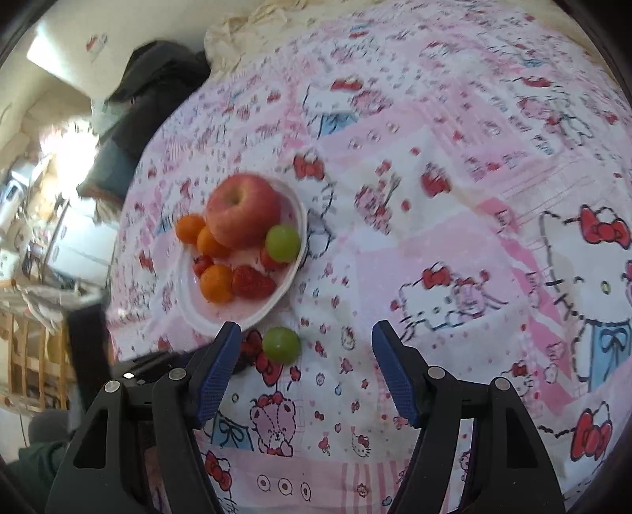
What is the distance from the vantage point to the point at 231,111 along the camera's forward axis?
428mm

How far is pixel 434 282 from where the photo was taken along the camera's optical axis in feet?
0.508

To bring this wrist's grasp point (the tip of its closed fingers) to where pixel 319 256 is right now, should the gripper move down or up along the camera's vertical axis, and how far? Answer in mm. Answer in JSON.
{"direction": "up", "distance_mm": 43}

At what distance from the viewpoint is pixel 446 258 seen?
0.513 feet

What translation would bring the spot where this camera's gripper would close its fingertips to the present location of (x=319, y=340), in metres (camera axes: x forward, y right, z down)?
(0.063, 0.010, 0.027)

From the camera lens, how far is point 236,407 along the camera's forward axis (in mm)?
196

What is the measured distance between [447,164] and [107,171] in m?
0.720

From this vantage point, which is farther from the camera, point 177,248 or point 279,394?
point 177,248

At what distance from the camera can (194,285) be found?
294 mm

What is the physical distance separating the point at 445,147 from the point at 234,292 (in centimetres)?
25.7

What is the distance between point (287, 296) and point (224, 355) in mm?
139

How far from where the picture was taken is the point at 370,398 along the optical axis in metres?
0.145

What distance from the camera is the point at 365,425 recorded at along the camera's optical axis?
0.138 metres

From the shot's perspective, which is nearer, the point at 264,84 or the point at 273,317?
the point at 273,317

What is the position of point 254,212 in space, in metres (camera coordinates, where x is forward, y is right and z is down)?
(0.221, -0.049, -0.047)

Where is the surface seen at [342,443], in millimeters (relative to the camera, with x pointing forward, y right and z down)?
(141, 27, 132)

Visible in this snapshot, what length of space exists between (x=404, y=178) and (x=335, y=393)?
0.186 m

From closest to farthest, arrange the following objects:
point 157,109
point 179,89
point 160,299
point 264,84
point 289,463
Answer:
point 289,463 → point 160,299 → point 264,84 → point 157,109 → point 179,89

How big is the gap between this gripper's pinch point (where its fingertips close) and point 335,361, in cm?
6.6

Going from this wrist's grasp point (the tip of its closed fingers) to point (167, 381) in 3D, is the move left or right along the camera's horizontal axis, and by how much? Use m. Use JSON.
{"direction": "left", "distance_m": 0.048}

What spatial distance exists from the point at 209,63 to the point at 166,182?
90.7cm

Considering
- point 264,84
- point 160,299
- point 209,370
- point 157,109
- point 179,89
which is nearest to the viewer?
point 209,370

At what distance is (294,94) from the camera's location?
1.061ft

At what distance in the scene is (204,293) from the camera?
0.831 ft

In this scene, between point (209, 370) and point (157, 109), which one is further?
point (157, 109)

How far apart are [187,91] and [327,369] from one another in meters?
1.198

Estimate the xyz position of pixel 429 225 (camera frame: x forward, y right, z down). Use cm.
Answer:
(17.3, 9.7, -2.9)
